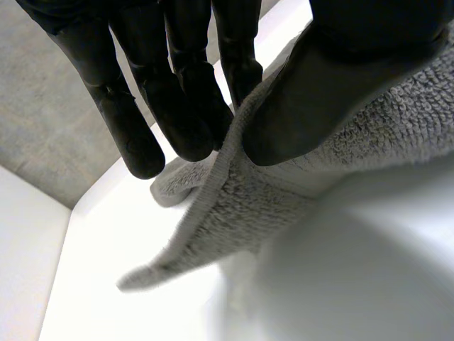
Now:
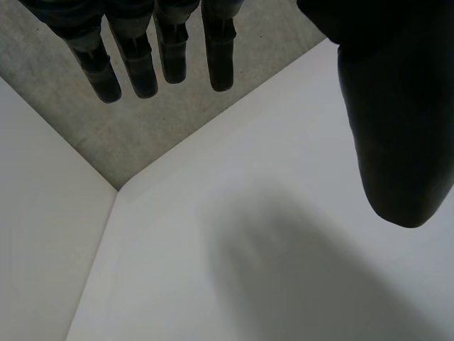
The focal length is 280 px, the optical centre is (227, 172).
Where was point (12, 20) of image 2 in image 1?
out of view
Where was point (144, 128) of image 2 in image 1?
[87, 140]
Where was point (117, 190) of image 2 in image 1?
[71, 209]
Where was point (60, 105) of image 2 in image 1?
out of view
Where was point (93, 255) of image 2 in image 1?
[53, 275]
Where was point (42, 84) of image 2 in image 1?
out of view
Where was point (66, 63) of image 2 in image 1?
out of view
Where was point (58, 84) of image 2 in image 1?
out of view
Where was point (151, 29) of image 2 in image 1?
hidden
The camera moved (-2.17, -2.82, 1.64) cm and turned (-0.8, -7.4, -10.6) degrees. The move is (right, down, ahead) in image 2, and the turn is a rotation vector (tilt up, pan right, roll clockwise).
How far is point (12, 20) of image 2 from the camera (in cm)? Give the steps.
In image 1: out of view, so can't triangulate
Depth ≈ 52.0 cm
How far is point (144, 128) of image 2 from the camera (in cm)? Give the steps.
In image 1: (87, 140)
Lens distortion: small
Corrected for the turn = (87, 140) rotated by (0.8, 7.4, 10.6) degrees = (137, 117)
Shift in y = 117 − 128 = -11 px
Pixels from centre = 117 − 172 = -55 px
Depth = (focal length × move down − pixels from centre × move ahead) ÷ shift = (280 × (-2.82) − (-55) × 1.64) ÷ (-11) = (-789.6 − (-90.2)) ÷ (-11) = -699.4 ÷ (-11) = 63.6 cm
